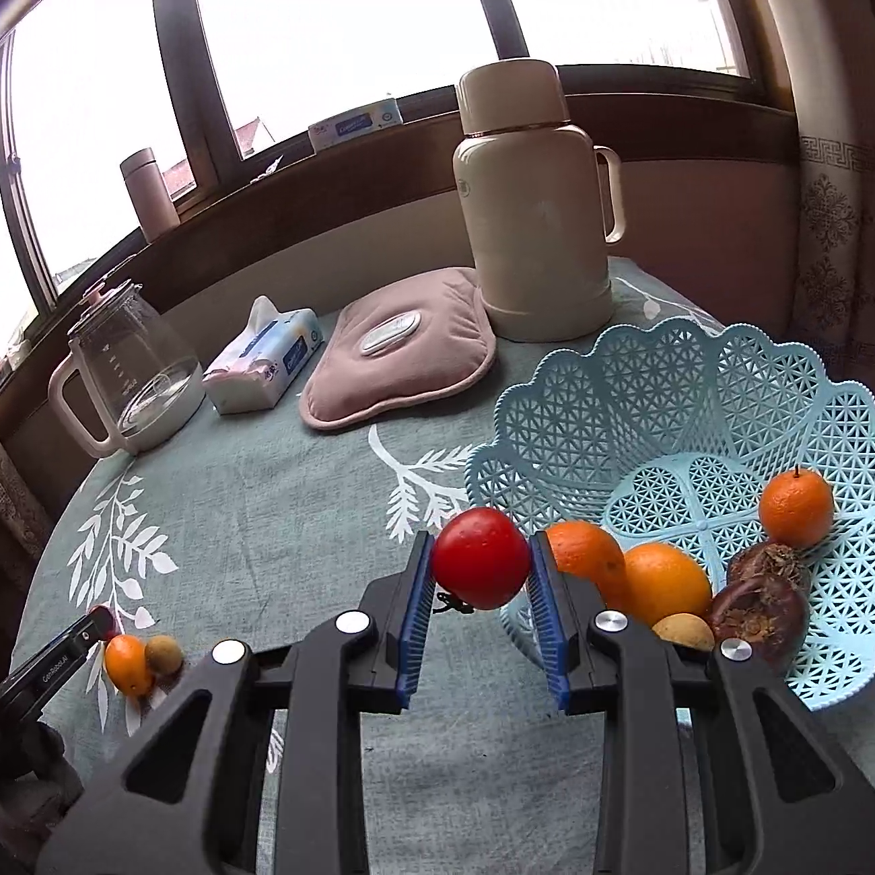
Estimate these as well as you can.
**Question:** When passing the red tomato at (x=480, y=560) over to the dark wrinkled fruit at (x=768, y=557), does the object travel rightward in the photo?
**Answer:** yes

**Question:** If the image were rotated 180 degrees, which side of the dark wrinkled fruit at (x=768, y=557) would the red tomato at (x=480, y=560) be on, left or right?
**Answer:** right

**Question:** Suppose the arm on whichever side of the frame is closer handles the light blue lattice basket at (x=656, y=435). Is that the left-side arm?
**Answer:** no

